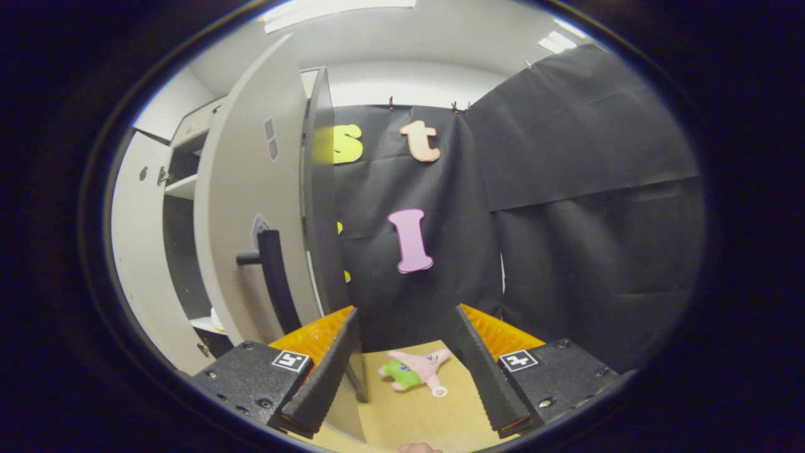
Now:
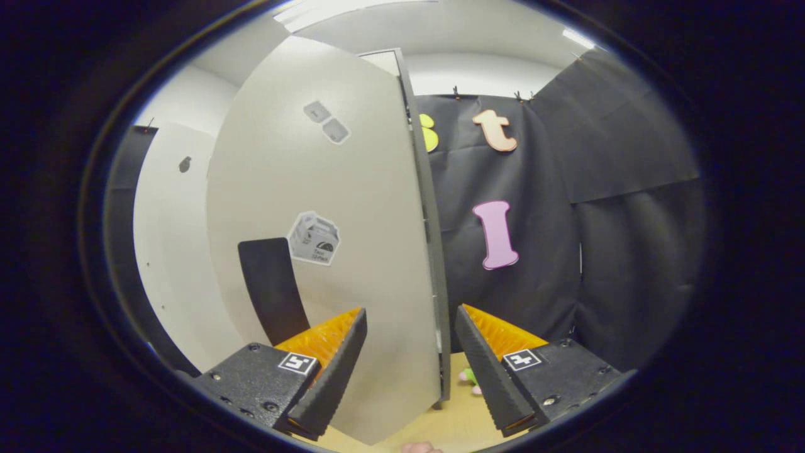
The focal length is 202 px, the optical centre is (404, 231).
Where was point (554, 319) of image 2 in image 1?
hidden
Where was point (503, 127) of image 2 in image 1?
[429, 138]
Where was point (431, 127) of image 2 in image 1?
[358, 137]
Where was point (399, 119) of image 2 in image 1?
[295, 144]
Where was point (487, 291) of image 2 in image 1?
[403, 293]
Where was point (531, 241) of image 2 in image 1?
[447, 247]
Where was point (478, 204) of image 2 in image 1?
[393, 212]
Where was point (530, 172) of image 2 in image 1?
[450, 181]
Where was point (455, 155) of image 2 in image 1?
[377, 164]
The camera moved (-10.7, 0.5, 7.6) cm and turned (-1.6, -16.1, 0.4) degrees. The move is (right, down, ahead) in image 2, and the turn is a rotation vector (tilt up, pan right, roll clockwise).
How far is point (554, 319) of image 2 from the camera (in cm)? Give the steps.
Same point in image 1: hidden, so can't triangulate
Depth by eye ≈ 72.8 cm
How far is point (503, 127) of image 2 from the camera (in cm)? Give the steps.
Same point in image 1: (429, 138)
Lens distortion: too large to triangulate
Depth by eye ≈ 82.2 cm
